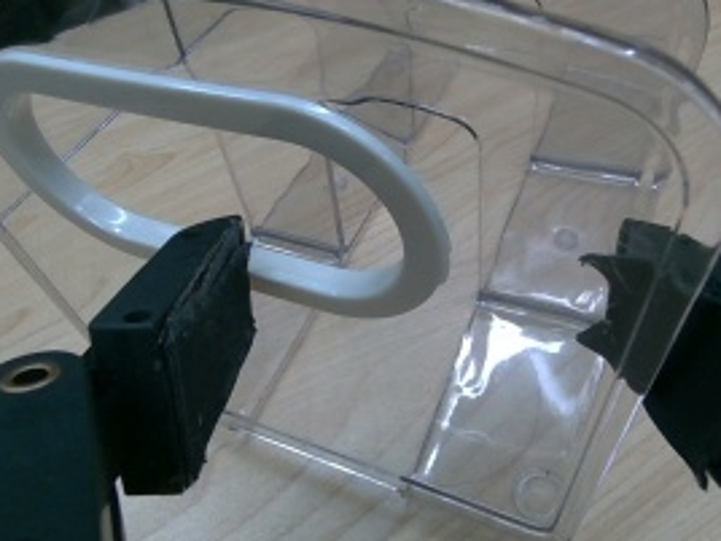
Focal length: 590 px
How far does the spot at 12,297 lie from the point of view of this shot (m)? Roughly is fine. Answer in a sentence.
The spot at 12,297 appears at a camera distance of 0.24m.
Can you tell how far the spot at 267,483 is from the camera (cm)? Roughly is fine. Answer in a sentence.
Along the camera's viewing axis, the spot at 267,483 is 18cm out.
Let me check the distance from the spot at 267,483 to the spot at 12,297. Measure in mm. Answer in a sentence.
A straight line from the spot at 267,483 to the spot at 12,297 would be 140mm long.
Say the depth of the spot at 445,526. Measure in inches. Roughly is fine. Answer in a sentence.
The spot at 445,526 sits 6in from the camera.
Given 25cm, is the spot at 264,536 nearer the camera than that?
yes
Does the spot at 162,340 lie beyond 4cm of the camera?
yes
